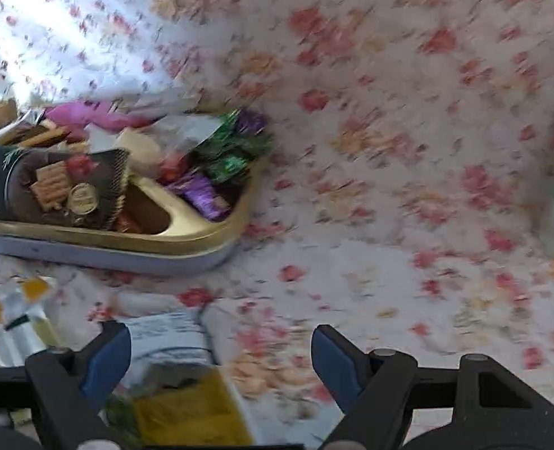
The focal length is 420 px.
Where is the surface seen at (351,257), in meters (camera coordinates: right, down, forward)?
(0.048, 0.021, 0.268)

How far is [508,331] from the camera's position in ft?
0.72

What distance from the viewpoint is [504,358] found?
8.03 inches

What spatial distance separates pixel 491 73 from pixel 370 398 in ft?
1.05

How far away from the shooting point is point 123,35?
358 mm

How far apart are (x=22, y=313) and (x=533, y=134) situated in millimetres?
408

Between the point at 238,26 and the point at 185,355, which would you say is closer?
the point at 185,355

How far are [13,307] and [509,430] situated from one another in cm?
23.3

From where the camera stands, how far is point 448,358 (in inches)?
8.17

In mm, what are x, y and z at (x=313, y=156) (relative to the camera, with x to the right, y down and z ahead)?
(33, -60, 368)

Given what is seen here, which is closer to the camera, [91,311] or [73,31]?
[91,311]

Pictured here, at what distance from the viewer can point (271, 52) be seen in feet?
1.09

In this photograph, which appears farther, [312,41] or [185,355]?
[312,41]

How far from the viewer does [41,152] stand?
0.803ft

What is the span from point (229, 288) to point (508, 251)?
0.20 m

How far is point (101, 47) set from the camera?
0.38m

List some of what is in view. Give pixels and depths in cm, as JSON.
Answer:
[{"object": "tray", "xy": [79, 248], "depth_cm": 23.3}]

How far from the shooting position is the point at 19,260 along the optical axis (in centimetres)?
25.3
